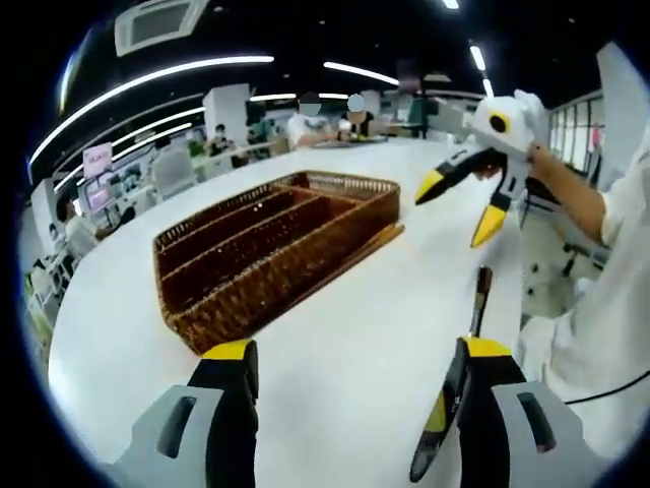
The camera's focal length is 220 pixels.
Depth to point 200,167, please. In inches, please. Roughly 72.4 inches from the viewpoint.
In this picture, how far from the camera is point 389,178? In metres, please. Approximately 0.533 metres.
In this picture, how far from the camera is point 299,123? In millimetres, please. Looks like 1351 millimetres.
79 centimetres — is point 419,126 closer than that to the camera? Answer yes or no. No
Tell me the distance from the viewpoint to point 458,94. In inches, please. Close to 128.7 inches.
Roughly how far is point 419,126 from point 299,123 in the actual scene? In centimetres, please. 97.2 centimetres or so.
